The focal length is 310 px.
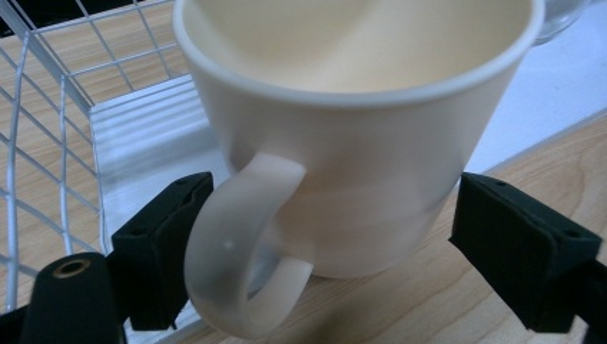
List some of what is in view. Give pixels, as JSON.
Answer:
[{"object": "cream mug", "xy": [358, 135]}]

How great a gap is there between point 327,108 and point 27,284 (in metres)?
0.171

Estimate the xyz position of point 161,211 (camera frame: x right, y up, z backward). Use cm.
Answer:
(-3.2, -0.9, -7.0)

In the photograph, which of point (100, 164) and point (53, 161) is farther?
point (53, 161)

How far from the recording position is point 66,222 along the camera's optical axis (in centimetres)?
11.9

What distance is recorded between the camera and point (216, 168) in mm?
160

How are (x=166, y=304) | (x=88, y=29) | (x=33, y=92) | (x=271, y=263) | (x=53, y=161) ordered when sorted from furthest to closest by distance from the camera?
(x=88, y=29), (x=33, y=92), (x=53, y=161), (x=271, y=263), (x=166, y=304)

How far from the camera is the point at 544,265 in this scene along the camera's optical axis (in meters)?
0.063

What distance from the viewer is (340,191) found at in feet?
0.226

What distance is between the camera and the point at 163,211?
7.0 cm

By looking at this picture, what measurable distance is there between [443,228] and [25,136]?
26.1cm

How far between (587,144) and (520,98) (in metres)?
0.046

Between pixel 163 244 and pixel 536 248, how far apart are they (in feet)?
0.258

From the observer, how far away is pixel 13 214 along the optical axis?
9.2cm

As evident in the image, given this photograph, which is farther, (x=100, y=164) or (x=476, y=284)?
(x=100, y=164)

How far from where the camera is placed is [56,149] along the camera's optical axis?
19.4 centimetres

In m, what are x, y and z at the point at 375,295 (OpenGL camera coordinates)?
(0.031, -0.054, -0.134)

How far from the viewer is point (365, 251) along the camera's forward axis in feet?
0.361
